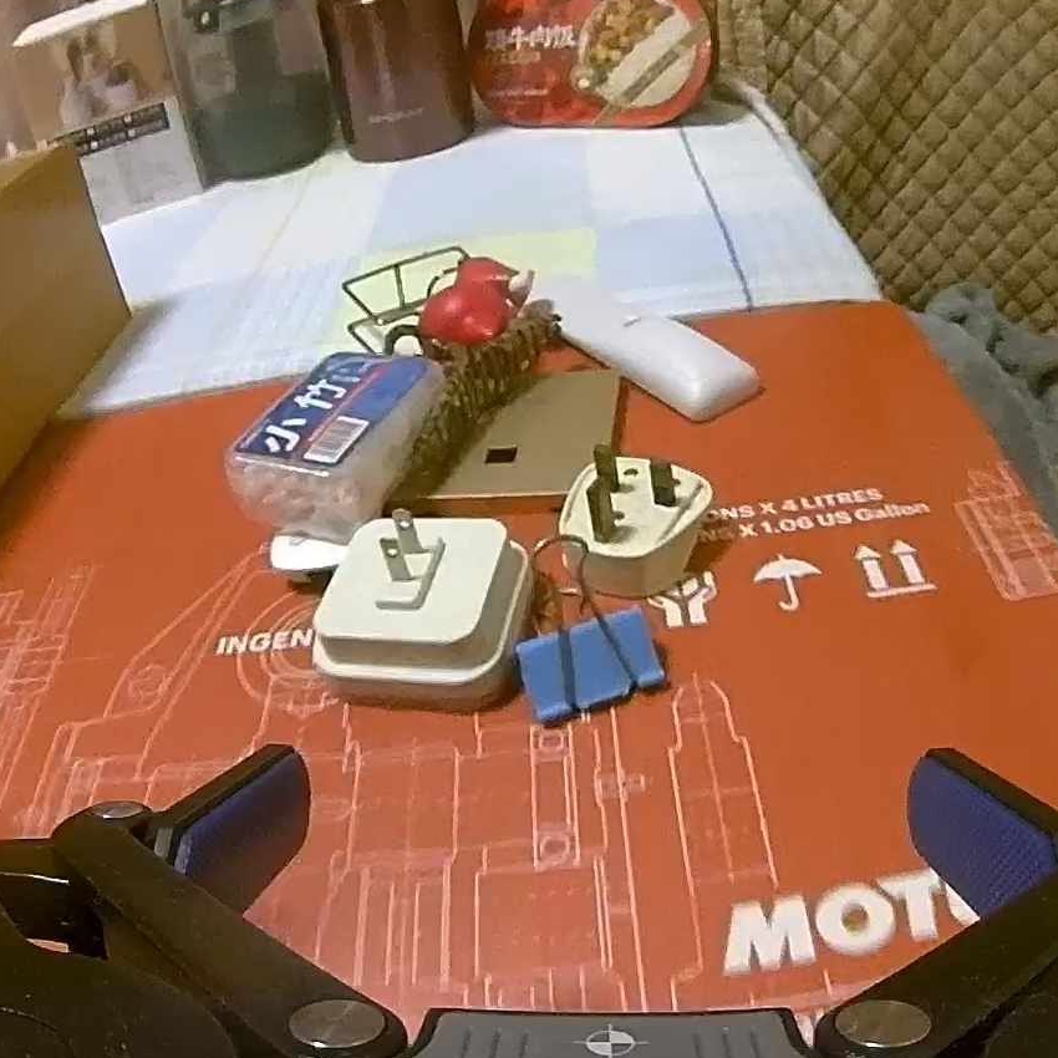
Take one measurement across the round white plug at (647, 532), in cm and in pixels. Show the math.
Physical span ≈ 4.8 cm
Edge pixels: (563, 504), (695, 548)
Span in pixels = √((695 − 563)² + (548 − 504)²) = 139 px
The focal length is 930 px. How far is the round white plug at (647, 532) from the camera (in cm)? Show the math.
Distance = focal length × physical span ÷ span in pixels = 930 × 4.8 ÷ 139 = 32.1 cm
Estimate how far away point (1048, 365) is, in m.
0.772
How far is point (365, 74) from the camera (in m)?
0.648
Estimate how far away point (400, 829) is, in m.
0.253
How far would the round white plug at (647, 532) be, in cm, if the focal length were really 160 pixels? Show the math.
Distance = focal length × physical span ÷ span in pixels = 160 × 4.8 ÷ 139 = 5.5 cm
